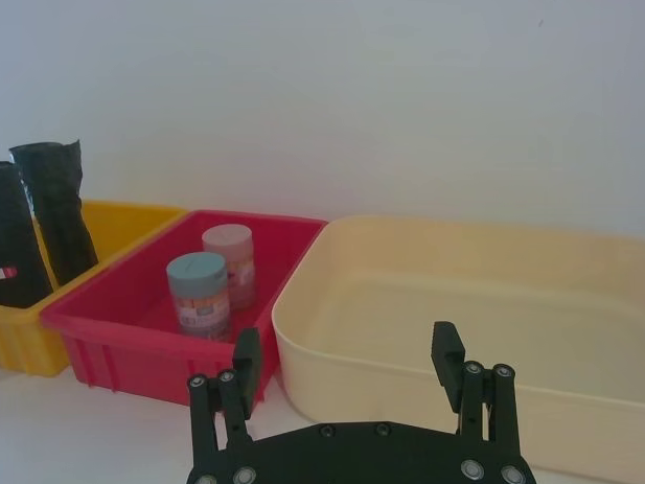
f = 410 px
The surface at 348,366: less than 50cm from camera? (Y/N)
Y.
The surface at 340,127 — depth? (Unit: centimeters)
48.8cm.
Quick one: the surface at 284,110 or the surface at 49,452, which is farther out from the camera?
The surface at 284,110.
